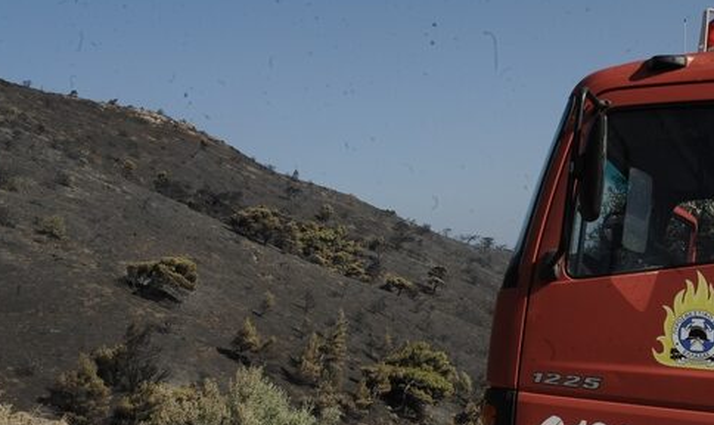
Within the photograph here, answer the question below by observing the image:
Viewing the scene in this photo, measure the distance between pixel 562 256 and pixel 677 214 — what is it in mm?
541

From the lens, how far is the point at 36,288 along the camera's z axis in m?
27.0

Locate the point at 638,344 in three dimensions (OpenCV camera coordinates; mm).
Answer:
(1075, 505, 3149)

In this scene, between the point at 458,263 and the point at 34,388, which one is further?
the point at 458,263

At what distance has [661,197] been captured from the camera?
3.53 meters

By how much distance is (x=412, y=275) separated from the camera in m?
54.2

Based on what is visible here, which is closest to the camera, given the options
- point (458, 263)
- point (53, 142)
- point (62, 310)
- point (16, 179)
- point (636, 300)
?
point (636, 300)

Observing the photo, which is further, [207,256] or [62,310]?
[207,256]

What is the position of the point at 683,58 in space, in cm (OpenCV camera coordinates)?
(134, -63, 341)

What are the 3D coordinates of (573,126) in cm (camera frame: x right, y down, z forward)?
(92, -37, 355)

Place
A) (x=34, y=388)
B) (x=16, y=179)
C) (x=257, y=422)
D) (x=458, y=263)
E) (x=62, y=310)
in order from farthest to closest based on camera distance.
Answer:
(x=458, y=263) > (x=16, y=179) > (x=62, y=310) > (x=34, y=388) > (x=257, y=422)

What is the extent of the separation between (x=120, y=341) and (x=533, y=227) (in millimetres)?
23621

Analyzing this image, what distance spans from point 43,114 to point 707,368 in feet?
193

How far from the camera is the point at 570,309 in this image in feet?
10.9

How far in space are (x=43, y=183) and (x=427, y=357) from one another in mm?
19157

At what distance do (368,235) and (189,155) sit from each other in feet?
47.8

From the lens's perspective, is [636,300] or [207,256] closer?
[636,300]

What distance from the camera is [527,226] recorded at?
363 cm

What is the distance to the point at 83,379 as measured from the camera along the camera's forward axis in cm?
2153

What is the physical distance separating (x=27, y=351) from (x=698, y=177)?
23108mm

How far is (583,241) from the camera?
341 cm

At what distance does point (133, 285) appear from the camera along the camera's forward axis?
29954 mm

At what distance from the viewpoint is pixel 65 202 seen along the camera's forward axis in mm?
36345
